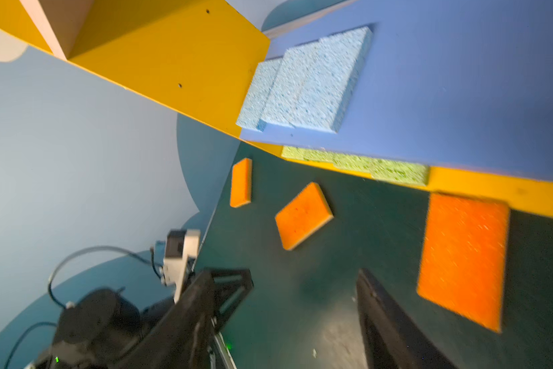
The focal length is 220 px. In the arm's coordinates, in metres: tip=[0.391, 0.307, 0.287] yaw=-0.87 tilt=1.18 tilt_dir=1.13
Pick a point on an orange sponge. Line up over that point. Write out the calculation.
Orange sponge: pixel (461, 278)
Going straight down, the gripper lands at: (441, 286)
Gap right in the picture ≈ 0.021 m
Gap up in the picture ≈ 0.007 m
Picture right, in the arm's axes = (cos(yaw), sin(yaw)) = (cos(-0.87), sin(-0.87)) = (0.645, -0.764)
Picture up, in the arm's axes = (-sin(yaw), cos(yaw)) = (0.764, 0.645)
Move = gap right · picture right + gap up · picture up = 0.021 · (0.645, -0.764) + 0.007 · (0.764, 0.645) = (0.019, -0.012) m
Goal = tip + move = (0.391, 0.307) + (0.019, -0.012) = (0.410, 0.295) m
Distance to move = √(0.019² + (-0.012)²) = 0.022 m
Lined up already (within 0.02 m)? 0.022 ≥ 0.02, so no
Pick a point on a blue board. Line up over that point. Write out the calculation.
Blue board: pixel (477, 90)
Going straight down, the gripper lands at: (441, 286)
Gap right in the picture ≈ 0.095 m
Gap up in the picture ≈ 0.122 m
Picture right, in the arm's axes = (cos(yaw), sin(yaw)) = (cos(-0.87), sin(-0.87)) = (0.645, -0.764)
Picture up, in the arm's axes = (-sin(yaw), cos(yaw)) = (0.764, 0.645)
Move = gap right · picture right + gap up · picture up = 0.095 · (0.645, -0.764) + 0.122 · (0.764, 0.645) = (0.154, 0.006) m
Goal = tip + move = (0.391, 0.307) + (0.154, 0.006) = (0.545, 0.313) m
Distance to move = √(0.154² + 0.006²) = 0.154 m
Lined up already (within 0.02 m)? 0.154 ≥ 0.02, so no
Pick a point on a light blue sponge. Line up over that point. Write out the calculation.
Light blue sponge: pixel (265, 73)
Going straight down, the gripper lands at: (441, 286)
Gap right in the picture ≈ -0.140 m
Gap up in the picture ≈ 0.315 m
Picture right, in the arm's axes = (cos(yaw), sin(yaw)) = (cos(-0.87), sin(-0.87)) = (0.645, -0.764)
Picture up, in the arm's axes = (-sin(yaw), cos(yaw)) = (0.764, 0.645)
Move = gap right · picture right + gap up · picture up = -0.140 · (0.645, -0.764) + 0.315 · (0.764, 0.645) = (0.150, 0.310) m
Goal = tip + move = (0.391, 0.307) + (0.150, 0.310) = (0.541, 0.617) m
Distance to move = √(0.150² + 0.310²) = 0.344 m
Lined up already (within 0.02 m)? 0.344 ≥ 0.02, so no
